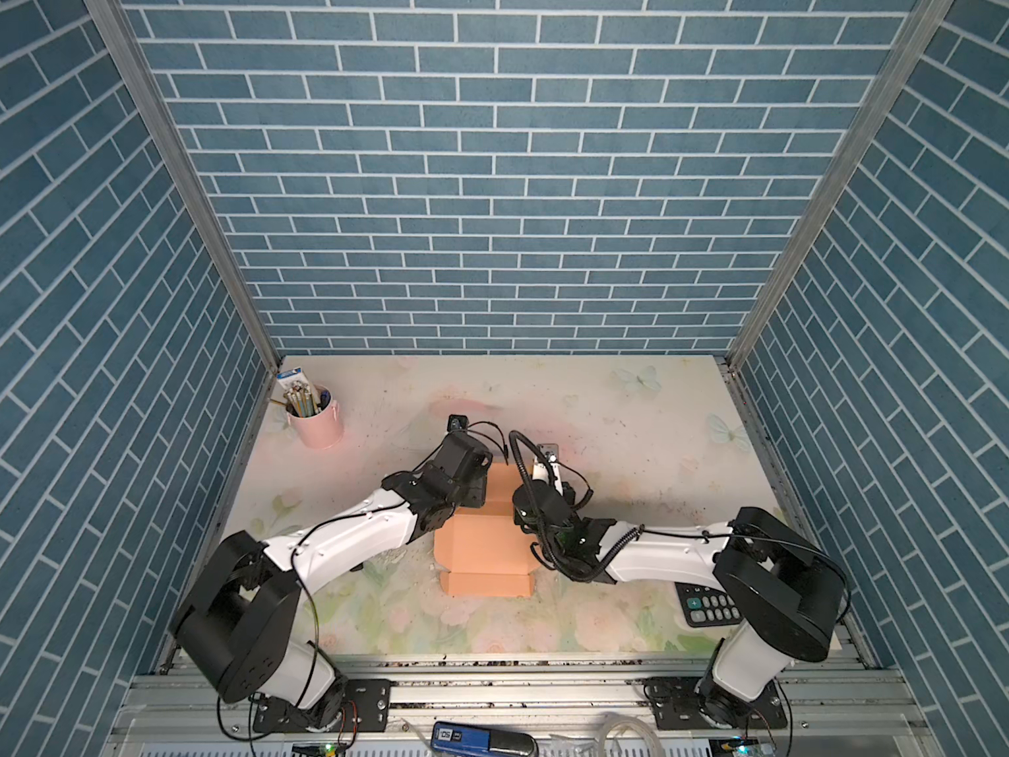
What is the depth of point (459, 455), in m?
0.660
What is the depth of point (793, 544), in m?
0.492
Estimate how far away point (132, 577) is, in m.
0.770
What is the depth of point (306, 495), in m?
0.992
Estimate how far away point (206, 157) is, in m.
0.877
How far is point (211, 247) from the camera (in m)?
0.991
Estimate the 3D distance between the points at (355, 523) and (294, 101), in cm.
72.1
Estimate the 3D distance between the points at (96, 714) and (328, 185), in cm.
93.3
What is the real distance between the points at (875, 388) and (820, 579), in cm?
52.2
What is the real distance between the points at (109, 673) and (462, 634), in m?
0.532
